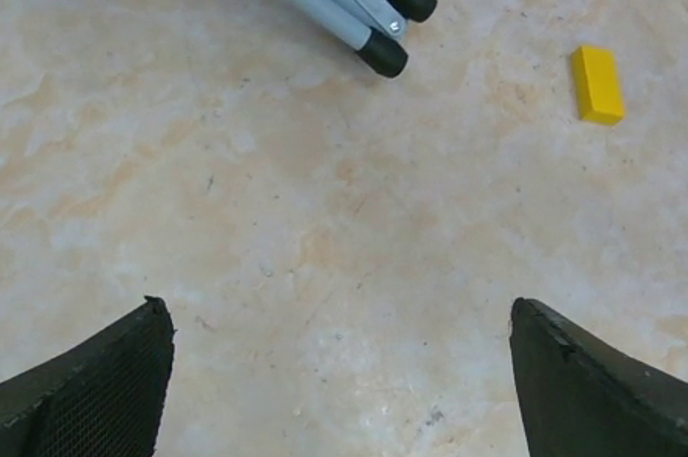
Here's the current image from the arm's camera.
Query: Stitching this image onto the left end of a panorama, would the yellow block seen at (592,60) sit nearer the stitch line than the far edge?
Result: Yes.
Query: A card covers exactly one half of the image, left or right. Which half must it be if the yellow block seen at (592,60) is hidden?
Result: Right.
